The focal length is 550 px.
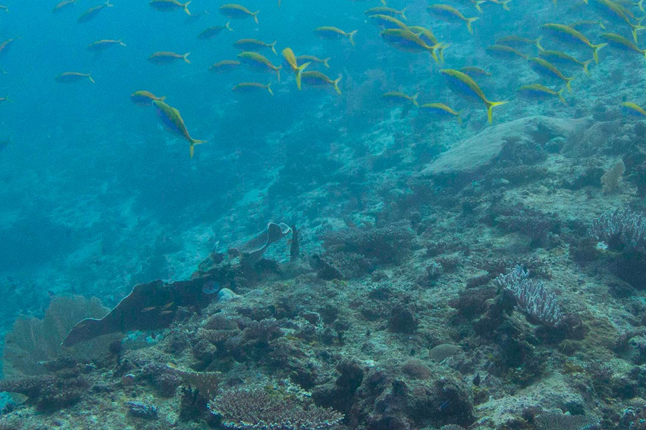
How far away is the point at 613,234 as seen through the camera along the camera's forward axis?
6455 millimetres

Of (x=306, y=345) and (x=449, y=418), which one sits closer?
(x=449, y=418)

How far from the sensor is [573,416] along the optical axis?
358 centimetres

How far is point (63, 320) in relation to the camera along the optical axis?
362 inches

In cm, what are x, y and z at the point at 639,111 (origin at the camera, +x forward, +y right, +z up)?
(789, 485, 158)

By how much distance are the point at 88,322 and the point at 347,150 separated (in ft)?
35.7

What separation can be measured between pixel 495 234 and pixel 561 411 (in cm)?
432

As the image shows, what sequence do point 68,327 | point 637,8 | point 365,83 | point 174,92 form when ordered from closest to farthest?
point 68,327, point 637,8, point 365,83, point 174,92

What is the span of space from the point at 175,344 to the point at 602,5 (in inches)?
299

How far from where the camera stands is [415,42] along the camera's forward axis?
7675 mm

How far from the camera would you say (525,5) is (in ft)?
70.4

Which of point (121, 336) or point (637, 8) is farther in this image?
point (637, 8)

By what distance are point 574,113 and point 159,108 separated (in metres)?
9.74

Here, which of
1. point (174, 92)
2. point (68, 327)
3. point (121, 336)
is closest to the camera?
point (121, 336)

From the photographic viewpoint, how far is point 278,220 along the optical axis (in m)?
14.6

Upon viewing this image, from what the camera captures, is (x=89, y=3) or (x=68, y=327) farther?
(x=89, y=3)

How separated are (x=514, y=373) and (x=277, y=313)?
2.67 m

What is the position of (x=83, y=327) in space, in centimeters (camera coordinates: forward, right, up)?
(767, -314, -150)

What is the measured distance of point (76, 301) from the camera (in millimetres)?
9761

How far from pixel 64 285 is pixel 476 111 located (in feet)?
43.8

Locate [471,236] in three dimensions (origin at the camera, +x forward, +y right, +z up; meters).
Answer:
(8.07, 2.28, -0.32)

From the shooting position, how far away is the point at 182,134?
737 centimetres

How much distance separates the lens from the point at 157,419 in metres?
4.91
